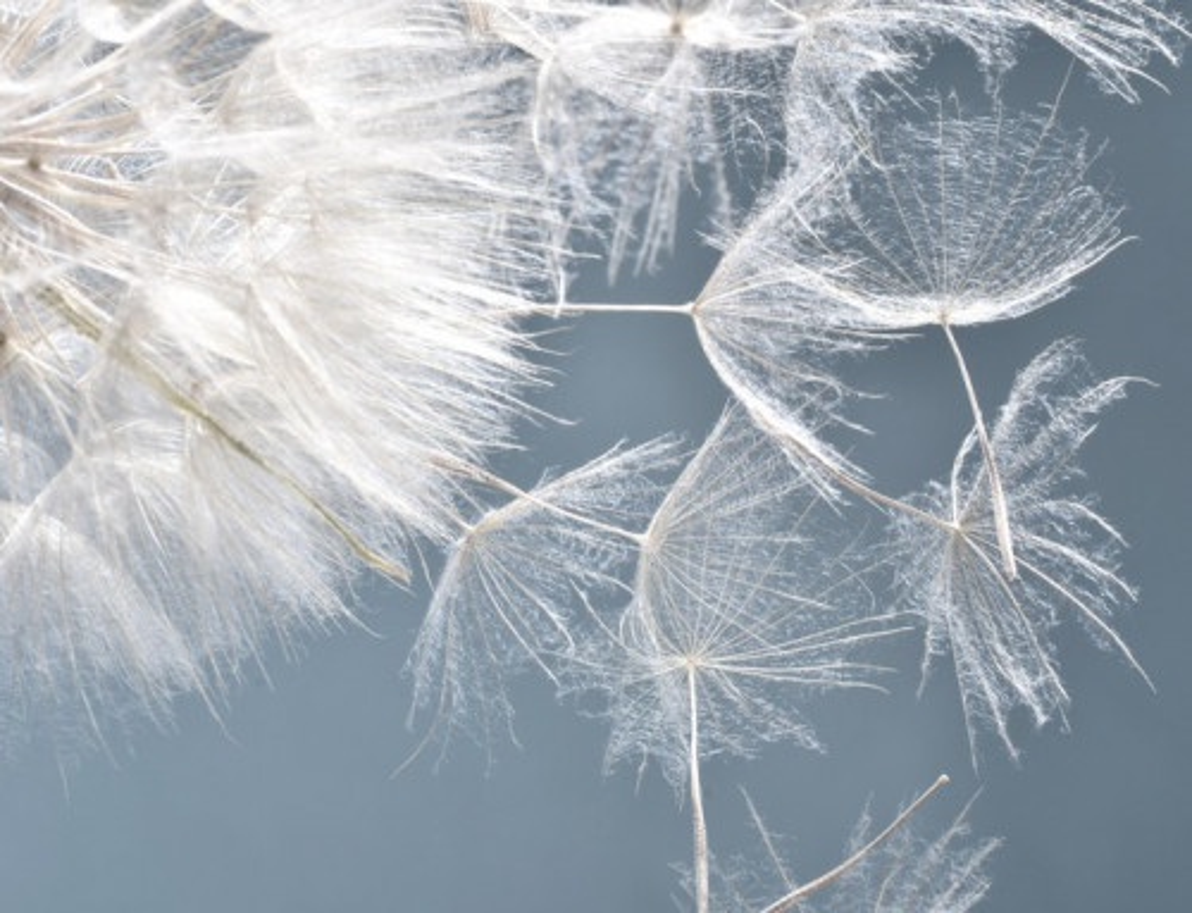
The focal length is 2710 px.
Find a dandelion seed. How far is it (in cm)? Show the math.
Location: (1043, 542)
Edges: (976, 756), (1062, 342)
Size in the image = sqrt((1062 - 976)^2 + (756 - 342)^2) = 423 px
Actual size ≈ 4.1 cm
Depth = focal length * actual size / size in the image = 2710 * 4.1 / 423 = 26.3 cm
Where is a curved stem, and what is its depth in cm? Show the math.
Location: (988, 461)
Edges: (945, 318), (1014, 578)
Size in the image = sqrt((1014 - 945)^2 + (578 - 318)^2) = 269 px
Actual size ≈ 2.4 cm
Depth = focal length * actual size / size in the image = 2710 * 2.4 / 269 = 24.2 cm
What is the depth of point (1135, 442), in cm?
32.6
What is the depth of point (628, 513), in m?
0.262
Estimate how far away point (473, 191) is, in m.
0.239
